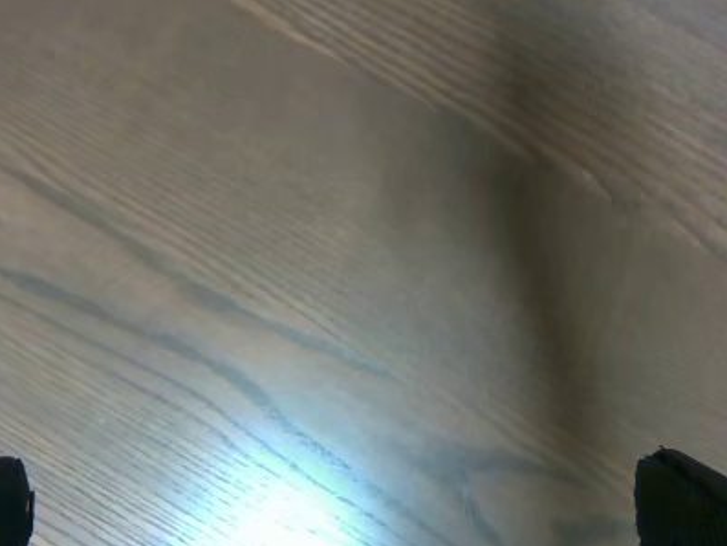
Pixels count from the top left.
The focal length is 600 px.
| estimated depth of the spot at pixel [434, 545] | 39.6 centimeters. |
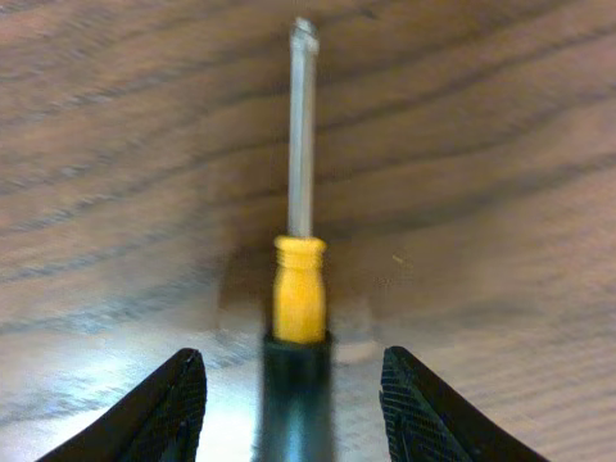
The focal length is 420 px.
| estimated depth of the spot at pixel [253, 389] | 11.1 centimeters. |
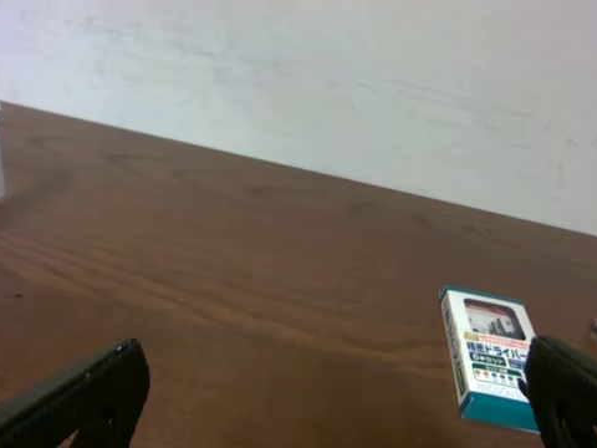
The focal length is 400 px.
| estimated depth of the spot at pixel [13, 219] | 41.1 centimeters. |
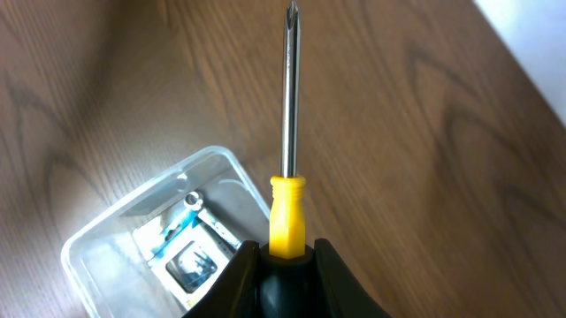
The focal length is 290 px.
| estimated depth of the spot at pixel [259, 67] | 36.5 centimeters. |
